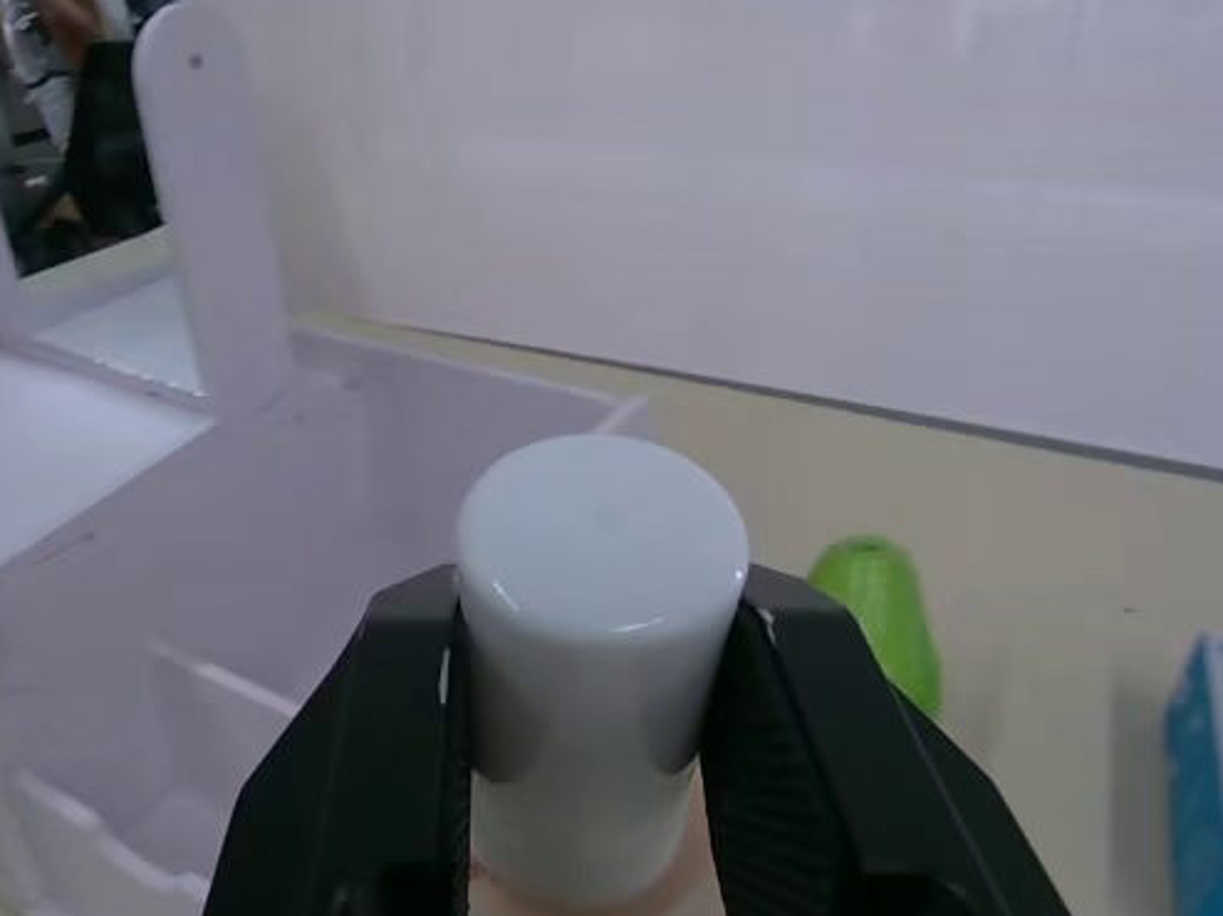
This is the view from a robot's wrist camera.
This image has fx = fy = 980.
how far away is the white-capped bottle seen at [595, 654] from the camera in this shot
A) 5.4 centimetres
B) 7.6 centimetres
B
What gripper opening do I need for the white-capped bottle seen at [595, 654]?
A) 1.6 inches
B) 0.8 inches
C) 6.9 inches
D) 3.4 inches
B
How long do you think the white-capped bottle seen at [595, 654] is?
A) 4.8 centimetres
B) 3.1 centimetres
A
